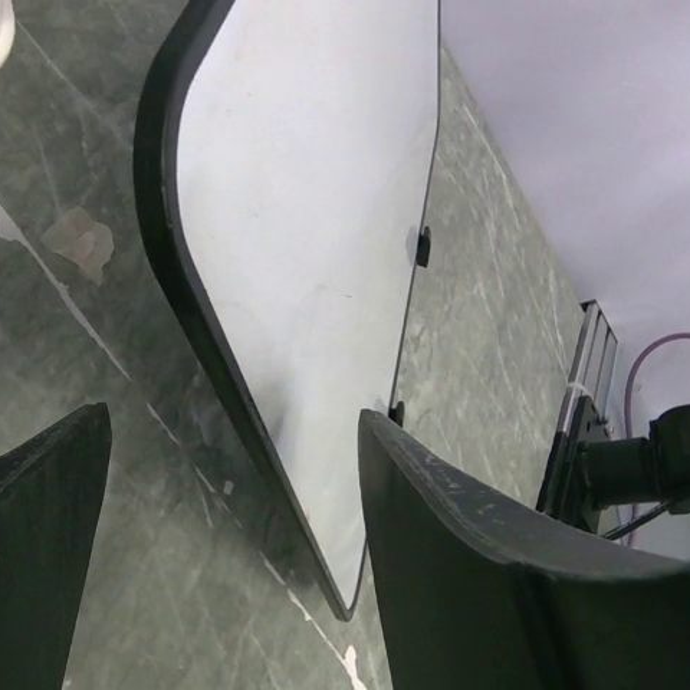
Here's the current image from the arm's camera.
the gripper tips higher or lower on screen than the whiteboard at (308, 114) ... lower
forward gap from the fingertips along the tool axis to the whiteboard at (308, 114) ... 0.074 m
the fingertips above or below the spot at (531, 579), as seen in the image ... above
